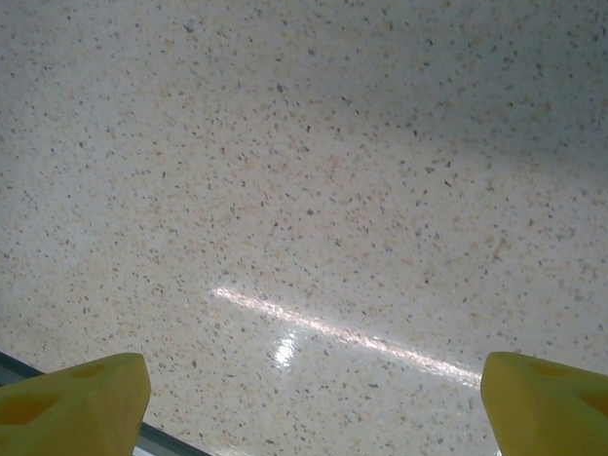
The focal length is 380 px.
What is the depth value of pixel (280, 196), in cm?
The depth is 22.9 cm.
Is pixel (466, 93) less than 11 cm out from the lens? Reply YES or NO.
NO
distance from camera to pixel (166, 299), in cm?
Maybe 26.5 cm.
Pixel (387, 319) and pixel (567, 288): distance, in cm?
About 9.2 cm.
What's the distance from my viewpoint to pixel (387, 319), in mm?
Somewhere near 219 mm.
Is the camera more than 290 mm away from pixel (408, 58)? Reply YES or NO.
NO
